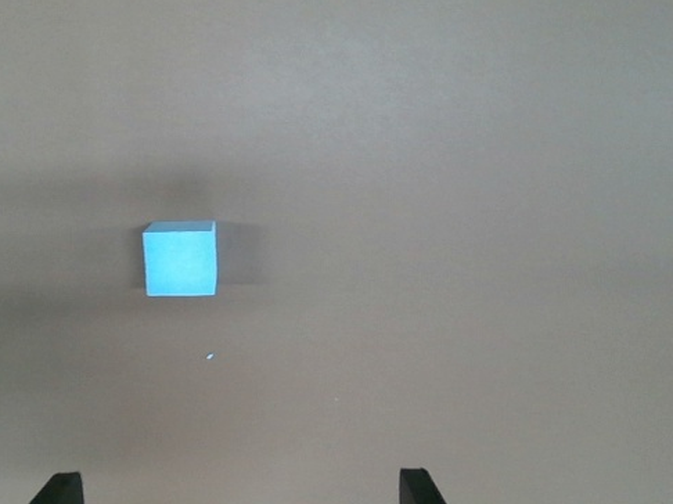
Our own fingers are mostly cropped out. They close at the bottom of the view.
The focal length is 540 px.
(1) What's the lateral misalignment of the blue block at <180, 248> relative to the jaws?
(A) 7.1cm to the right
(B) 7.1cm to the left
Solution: B
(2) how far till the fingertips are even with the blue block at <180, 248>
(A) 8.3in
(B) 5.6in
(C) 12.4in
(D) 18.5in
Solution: C
